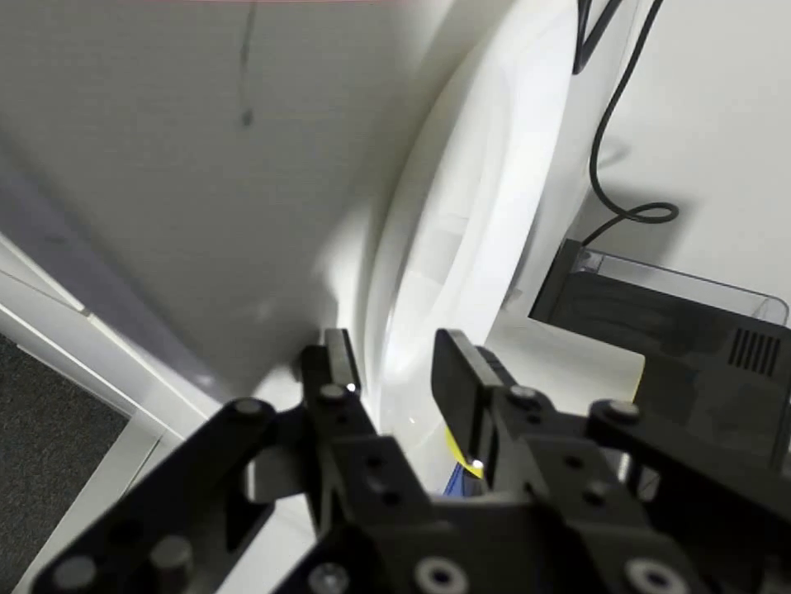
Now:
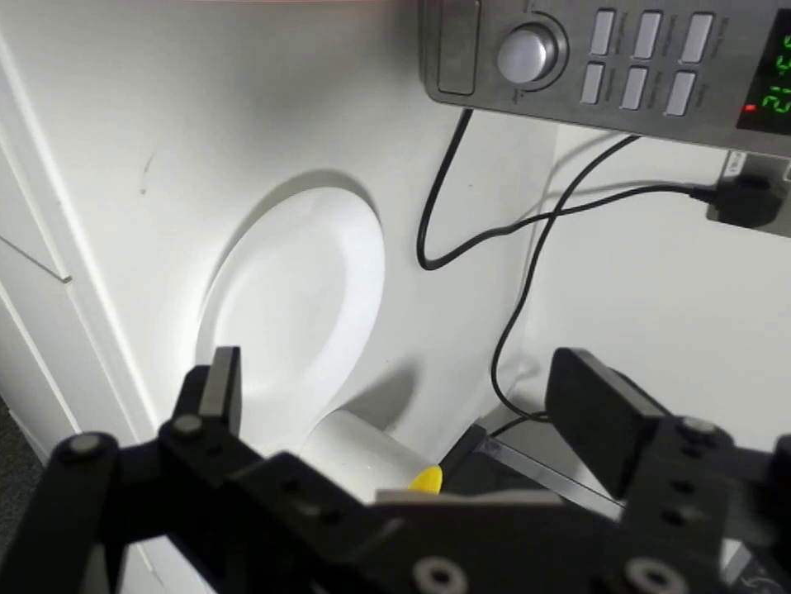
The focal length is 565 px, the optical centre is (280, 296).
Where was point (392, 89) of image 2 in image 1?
out of view
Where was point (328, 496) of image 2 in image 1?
on the gripper
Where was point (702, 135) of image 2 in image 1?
out of view
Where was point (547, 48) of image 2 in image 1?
out of view
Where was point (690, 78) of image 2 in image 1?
out of view
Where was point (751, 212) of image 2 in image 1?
out of view
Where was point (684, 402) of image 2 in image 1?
out of view
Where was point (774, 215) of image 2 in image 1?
out of view
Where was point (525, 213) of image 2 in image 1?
out of view
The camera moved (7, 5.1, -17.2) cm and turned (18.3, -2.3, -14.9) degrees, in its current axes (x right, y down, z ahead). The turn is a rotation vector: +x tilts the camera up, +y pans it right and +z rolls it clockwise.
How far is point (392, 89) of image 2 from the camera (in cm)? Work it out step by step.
Same point in image 1: out of view, so can't triangulate
Depth by eye ≈ 39.6 cm
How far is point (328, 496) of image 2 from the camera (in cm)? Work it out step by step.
Same point in image 1: it moves with the camera, so can't triangulate
Depth by eye ≈ 8.7 cm
